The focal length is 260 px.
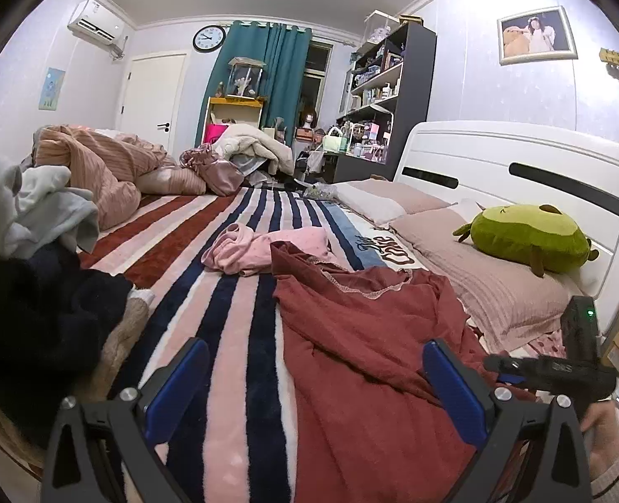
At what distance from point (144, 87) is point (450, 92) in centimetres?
345.9

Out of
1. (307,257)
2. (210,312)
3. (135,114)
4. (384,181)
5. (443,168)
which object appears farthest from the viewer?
(135,114)

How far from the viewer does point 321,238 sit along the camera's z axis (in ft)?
1.850

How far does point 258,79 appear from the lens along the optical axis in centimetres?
246.5

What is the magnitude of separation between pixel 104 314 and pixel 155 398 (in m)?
0.196

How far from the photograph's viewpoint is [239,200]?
1.047m

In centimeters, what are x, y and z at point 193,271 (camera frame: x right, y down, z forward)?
(-21.1, 3.4, 42.7)

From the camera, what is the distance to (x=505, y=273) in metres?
0.450

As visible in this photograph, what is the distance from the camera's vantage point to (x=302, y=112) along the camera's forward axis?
2929 millimetres

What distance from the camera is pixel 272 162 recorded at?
1958mm

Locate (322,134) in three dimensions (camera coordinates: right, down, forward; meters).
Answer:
(0.157, -1.437, 2.909)

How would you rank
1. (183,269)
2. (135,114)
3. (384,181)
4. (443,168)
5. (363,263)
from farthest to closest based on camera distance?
(135,114)
(384,181)
(443,168)
(363,263)
(183,269)

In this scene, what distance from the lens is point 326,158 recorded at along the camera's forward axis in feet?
6.111

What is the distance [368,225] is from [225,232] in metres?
0.653

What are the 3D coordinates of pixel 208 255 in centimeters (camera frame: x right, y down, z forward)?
(-18.5, 0.7, 44.6)

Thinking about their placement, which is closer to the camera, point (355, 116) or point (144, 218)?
point (144, 218)

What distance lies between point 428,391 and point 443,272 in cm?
41.7

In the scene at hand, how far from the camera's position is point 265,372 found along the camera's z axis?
248mm

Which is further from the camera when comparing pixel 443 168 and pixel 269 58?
pixel 269 58

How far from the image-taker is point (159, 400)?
0.205ft

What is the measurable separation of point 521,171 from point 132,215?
54.53 inches

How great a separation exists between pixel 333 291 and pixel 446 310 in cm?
19.7

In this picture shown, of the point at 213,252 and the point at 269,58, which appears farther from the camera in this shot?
the point at 269,58
